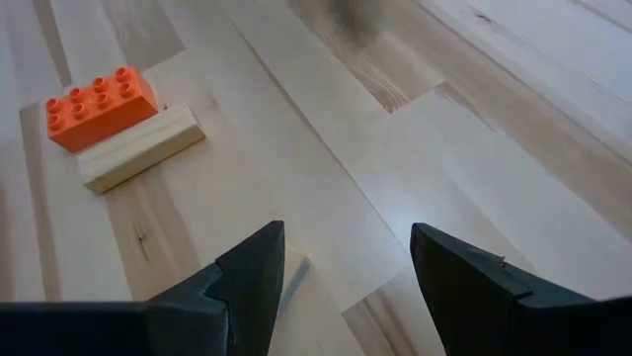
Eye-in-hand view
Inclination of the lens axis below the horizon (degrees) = 62
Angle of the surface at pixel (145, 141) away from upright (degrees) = 88
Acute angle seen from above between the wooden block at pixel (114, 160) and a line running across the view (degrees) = 28
